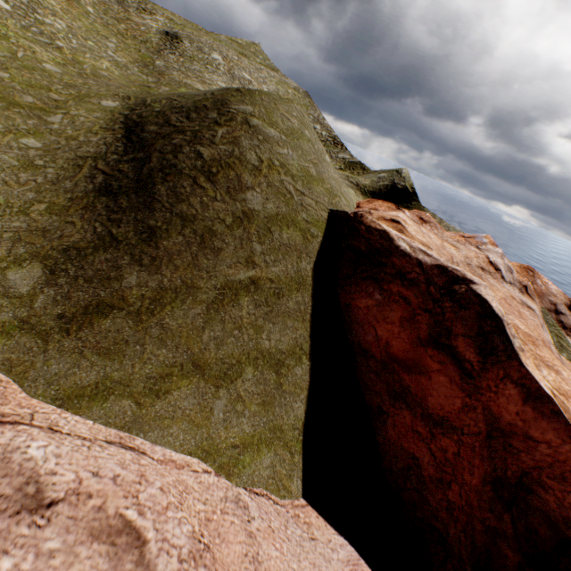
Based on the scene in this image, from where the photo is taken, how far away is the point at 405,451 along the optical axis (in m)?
14.2

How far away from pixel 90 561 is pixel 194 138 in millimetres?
17964

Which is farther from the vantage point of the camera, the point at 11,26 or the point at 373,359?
the point at 11,26

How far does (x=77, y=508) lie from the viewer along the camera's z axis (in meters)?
7.68

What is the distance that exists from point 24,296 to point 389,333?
54.6 ft

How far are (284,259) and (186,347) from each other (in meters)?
6.90

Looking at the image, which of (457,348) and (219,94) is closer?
(457,348)

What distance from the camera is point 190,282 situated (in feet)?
44.1

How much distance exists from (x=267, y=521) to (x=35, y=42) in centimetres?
3683

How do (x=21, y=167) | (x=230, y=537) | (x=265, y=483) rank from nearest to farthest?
(x=230, y=537)
(x=265, y=483)
(x=21, y=167)

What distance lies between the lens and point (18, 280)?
11773mm

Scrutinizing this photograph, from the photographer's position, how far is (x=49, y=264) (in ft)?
40.8

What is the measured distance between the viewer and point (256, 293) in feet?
47.9

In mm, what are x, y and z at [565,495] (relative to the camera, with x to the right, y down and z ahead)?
(12200, 9165, 12453)

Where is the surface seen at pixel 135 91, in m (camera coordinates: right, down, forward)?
(-13.56, -17.50, 25.75)

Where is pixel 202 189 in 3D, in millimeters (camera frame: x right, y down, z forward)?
(-4415, -5131, 15273)

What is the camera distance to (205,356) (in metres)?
12.6

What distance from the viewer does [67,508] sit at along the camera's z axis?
759cm

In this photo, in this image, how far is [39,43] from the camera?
23516 mm

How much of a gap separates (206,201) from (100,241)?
5.35 m

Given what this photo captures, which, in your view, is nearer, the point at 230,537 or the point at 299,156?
the point at 230,537

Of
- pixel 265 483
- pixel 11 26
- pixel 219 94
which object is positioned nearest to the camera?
pixel 265 483

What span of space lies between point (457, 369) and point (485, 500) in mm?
5349
